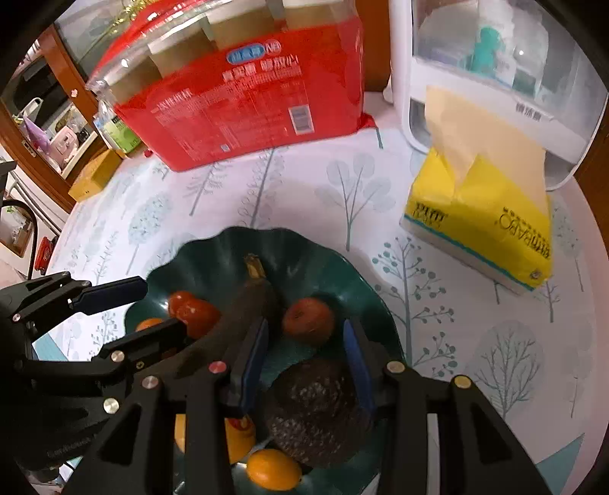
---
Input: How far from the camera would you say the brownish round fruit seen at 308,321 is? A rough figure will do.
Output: The brownish round fruit seen at 308,321 lies at roughly 5 inches from the camera.
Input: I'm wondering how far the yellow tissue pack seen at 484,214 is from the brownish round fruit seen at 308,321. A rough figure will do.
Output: Measured point to point, the brownish round fruit seen at 308,321 and the yellow tissue pack seen at 484,214 are 5 inches apart.
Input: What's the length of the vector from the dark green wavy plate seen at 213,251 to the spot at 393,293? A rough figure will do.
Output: Between the dark green wavy plate seen at 213,251 and the spot at 393,293, the distance is 6 inches.
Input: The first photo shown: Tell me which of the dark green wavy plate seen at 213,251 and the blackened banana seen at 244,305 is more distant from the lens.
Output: Comparing the dark green wavy plate seen at 213,251 with the blackened banana seen at 244,305, the object at greater depth is the dark green wavy plate.
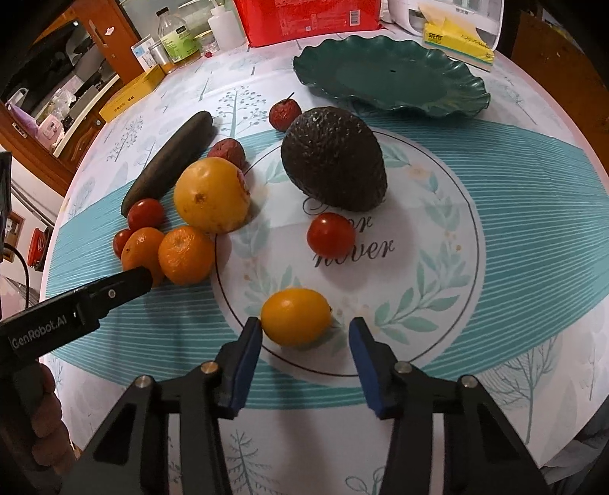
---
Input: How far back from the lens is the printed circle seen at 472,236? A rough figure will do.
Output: The camera sees the printed circle seen at 472,236 at a depth of 5 inches.
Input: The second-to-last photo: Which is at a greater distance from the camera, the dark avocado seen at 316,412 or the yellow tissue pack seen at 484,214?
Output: Between the dark avocado seen at 316,412 and the yellow tissue pack seen at 484,214, the one lying at greater depth is the yellow tissue pack.
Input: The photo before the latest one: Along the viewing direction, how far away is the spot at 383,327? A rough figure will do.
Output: The camera depth at the spot at 383,327 is 5 inches.
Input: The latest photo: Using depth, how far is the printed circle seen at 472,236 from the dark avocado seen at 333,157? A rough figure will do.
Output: The printed circle seen at 472,236 and the dark avocado seen at 333,157 sit about 4 inches from each other.
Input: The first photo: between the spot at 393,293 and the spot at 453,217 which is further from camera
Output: Measured from the camera, the farther of the spot at 393,293 and the spot at 453,217 is the spot at 393,293.
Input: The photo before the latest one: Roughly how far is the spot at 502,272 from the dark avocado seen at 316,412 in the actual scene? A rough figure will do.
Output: A straight line from the spot at 502,272 to the dark avocado seen at 316,412 would be 7 inches long.
